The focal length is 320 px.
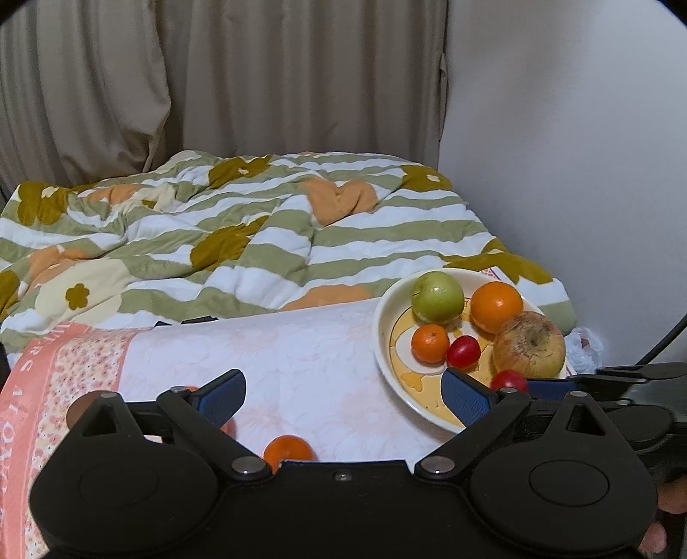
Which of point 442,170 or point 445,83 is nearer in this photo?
point 445,83

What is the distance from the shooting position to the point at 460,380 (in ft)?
0.404

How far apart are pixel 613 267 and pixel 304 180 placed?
2.906 feet

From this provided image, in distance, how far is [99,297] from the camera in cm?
56.8

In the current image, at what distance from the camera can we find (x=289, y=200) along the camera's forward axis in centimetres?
77.7

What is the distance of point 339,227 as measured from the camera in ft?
2.633

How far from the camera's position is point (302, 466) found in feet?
0.205

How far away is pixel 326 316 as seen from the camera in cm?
34.6

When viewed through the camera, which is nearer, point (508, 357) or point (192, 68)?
point (508, 357)

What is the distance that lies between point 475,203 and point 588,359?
2.307 feet

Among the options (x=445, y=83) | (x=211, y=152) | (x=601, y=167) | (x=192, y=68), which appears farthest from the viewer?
(x=211, y=152)

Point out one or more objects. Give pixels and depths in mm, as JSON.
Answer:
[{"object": "loose tangerine", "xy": [288, 449], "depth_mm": 203}, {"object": "beige curtain", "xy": [257, 73], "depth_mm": 991}, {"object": "cream plate", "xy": [383, 340], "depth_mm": 292}, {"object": "green-striped floral blanket", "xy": [265, 231], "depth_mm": 684}, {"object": "white wall", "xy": [579, 150], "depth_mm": 575}]

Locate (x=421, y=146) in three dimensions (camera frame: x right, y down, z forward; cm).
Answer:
(34.5, -68.4, 128.9)

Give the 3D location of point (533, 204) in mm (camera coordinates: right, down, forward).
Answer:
(558, -279, 793)

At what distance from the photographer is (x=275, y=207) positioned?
0.815 m

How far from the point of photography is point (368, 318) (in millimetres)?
339

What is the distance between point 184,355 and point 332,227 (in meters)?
0.579

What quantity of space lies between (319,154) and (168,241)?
71.3cm
